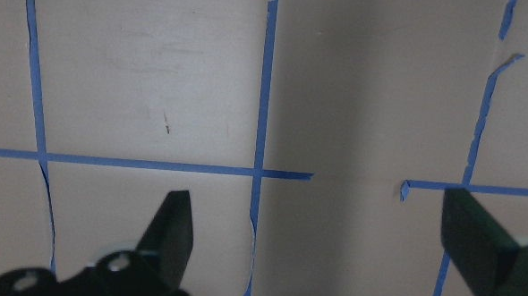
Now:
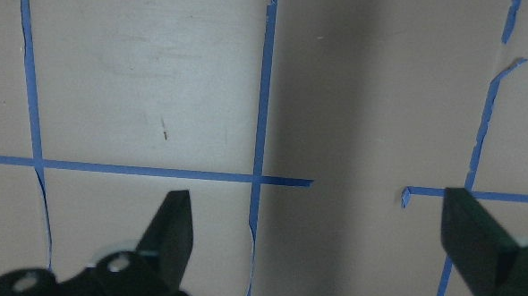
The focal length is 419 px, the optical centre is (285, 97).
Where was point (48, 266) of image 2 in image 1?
[50, 263]
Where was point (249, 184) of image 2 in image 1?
[250, 177]
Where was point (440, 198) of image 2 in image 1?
[439, 193]
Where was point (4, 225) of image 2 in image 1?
[9, 218]
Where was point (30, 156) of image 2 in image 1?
[35, 149]
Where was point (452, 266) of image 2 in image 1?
[450, 262]
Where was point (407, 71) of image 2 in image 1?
[406, 67]
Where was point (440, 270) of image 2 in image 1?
[439, 263]
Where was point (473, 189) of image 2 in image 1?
[471, 182]
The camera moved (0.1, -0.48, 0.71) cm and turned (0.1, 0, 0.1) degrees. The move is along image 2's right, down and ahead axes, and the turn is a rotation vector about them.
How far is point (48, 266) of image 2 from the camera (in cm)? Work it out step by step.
Same point in image 1: (50, 263)
Lens distortion: small
Corrected for the turn = (50, 263) rotated by (-0.1, 0, -0.1) degrees = (50, 264)
Parallax in x = 50 - 48 = 2 px, too small to triangulate
Estimated depth ≈ 49.9 cm
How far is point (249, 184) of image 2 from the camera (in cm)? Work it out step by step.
Same point in image 1: (250, 177)
Lens distortion: small
Corrected for the turn = (250, 177) rotated by (-0.1, 0, -0.1) degrees = (250, 178)
Parallax in y = 178 - 184 = -6 px, too small to triangulate
Estimated depth ≈ 46.9 cm
